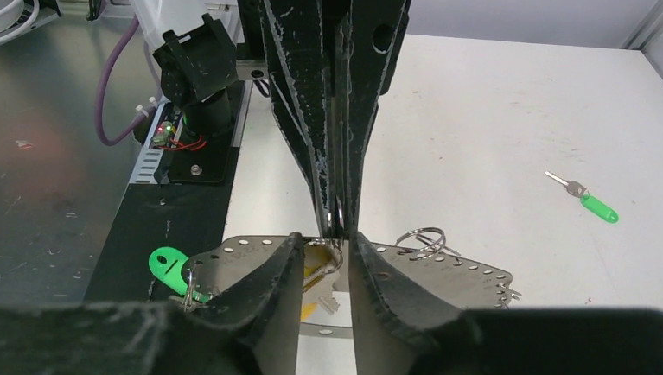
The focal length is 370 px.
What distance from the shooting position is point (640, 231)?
461 mm

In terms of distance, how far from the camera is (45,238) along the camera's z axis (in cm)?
40.4

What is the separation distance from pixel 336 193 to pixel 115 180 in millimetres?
408

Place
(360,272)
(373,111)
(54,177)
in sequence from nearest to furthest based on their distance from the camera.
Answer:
(360,272) < (373,111) < (54,177)

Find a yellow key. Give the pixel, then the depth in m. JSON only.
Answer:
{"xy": [315, 275], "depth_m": 0.152}

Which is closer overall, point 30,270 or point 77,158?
point 30,270

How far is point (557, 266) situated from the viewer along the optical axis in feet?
1.393

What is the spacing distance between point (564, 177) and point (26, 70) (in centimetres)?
79.3

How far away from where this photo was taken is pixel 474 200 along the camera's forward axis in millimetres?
472

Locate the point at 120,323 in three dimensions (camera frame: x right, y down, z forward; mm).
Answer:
(-19, 12, 32)

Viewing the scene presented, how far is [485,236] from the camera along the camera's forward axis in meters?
0.443

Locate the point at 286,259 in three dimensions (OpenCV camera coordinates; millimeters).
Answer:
(-13, 21, 109)

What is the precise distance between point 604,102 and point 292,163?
516mm

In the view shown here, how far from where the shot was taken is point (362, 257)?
0.111 m

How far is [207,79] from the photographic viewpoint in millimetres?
408

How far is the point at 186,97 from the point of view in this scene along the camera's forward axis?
424 mm

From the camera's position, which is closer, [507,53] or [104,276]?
[104,276]

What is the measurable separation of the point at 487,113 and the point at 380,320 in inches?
22.37
